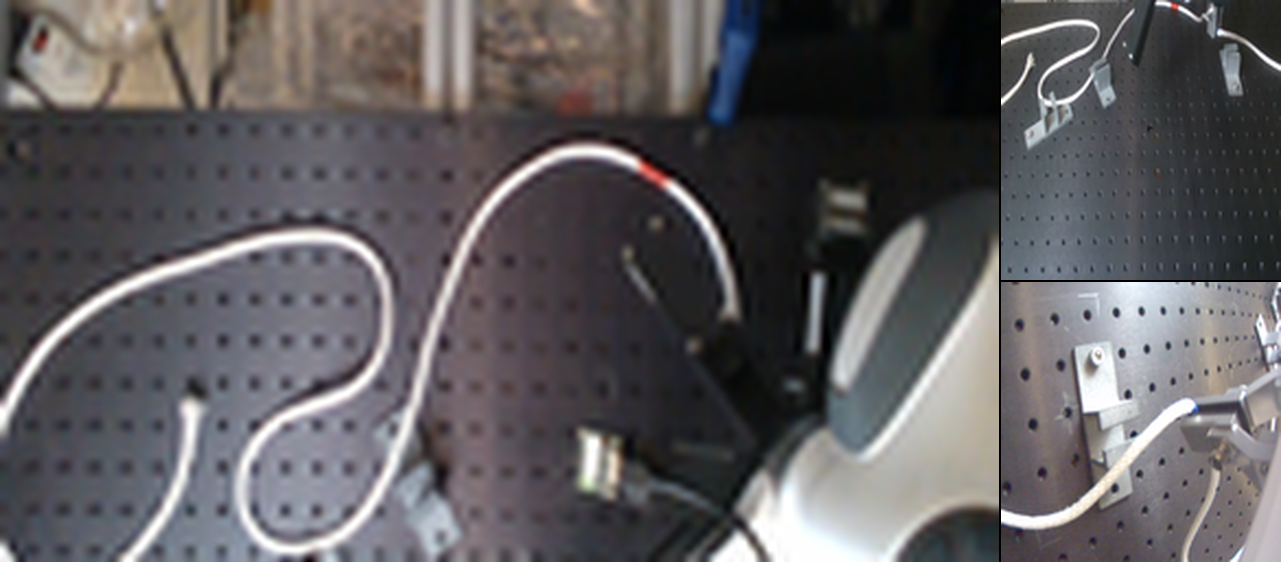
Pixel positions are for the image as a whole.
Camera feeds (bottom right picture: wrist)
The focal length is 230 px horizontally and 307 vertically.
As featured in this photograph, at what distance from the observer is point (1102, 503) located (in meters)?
0.160

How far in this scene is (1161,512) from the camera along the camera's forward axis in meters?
0.199

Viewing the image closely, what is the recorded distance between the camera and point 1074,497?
151mm

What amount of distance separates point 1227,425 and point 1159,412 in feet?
0.307

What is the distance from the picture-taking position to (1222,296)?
256 millimetres

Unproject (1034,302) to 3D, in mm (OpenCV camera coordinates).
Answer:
(-71, -60, 132)

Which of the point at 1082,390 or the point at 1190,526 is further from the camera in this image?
the point at 1190,526

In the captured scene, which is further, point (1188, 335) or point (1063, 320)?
point (1188, 335)

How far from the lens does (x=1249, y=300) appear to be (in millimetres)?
299

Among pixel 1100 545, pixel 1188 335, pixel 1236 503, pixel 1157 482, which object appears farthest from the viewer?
pixel 1236 503

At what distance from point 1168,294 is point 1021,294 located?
0.129 m

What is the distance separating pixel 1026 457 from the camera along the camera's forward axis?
0.131 meters

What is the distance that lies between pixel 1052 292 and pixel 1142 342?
3.06 inches

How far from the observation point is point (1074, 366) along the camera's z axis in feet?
0.492

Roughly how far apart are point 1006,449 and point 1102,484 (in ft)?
0.205

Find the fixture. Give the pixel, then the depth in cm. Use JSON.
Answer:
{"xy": [1105, 420], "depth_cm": 13.4}

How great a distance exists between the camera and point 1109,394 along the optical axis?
163 mm

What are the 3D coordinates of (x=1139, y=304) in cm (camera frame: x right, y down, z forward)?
(-0.3, -7.4, 18.2)
